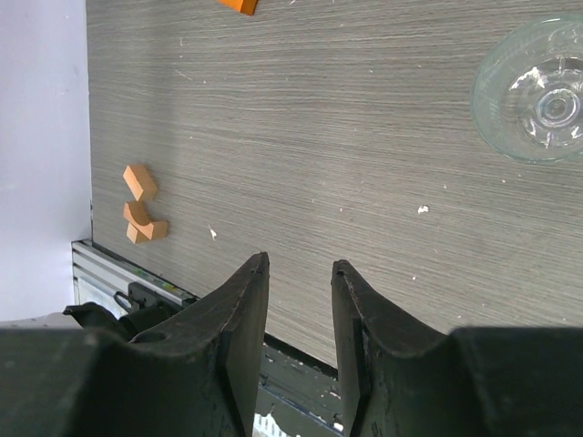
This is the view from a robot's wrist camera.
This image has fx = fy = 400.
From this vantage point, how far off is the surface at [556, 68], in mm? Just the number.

253

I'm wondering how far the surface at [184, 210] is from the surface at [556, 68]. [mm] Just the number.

446

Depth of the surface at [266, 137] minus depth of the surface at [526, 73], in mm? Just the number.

172

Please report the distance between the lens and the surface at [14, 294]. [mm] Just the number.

717

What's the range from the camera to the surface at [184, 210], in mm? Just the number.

547

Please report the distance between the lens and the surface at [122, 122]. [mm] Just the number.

611

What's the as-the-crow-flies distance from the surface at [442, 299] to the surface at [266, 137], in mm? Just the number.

246

